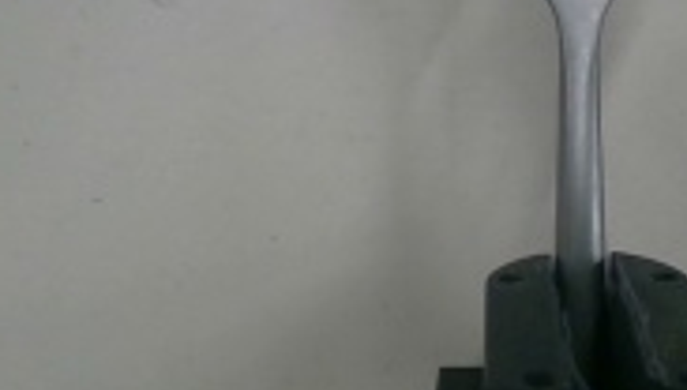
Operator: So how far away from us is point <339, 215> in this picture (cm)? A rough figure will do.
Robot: It's about 13 cm away.
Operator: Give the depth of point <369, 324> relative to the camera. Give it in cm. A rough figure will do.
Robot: Approximately 12 cm.
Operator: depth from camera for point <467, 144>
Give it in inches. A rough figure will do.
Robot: 5 in.
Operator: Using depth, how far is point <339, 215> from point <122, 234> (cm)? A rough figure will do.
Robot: About 3 cm apart.
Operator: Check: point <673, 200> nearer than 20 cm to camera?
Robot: Yes.
